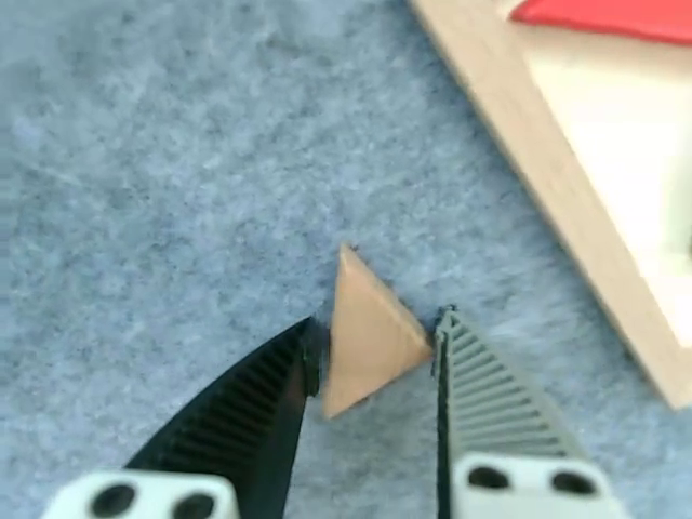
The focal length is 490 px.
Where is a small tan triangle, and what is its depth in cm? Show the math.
Location: (368, 335)
Edges: (330, 330), (428, 341)
Apparent size = sqrt((428 - 330)^2 + (341 - 330)^2) = 99 px
True size: about 2.3 cm
Depth = focal length * true size / apparent size = 490 * 2.3 / 99 = 11.4 cm
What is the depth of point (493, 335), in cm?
12.3
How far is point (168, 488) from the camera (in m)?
0.072
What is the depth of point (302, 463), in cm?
14.3
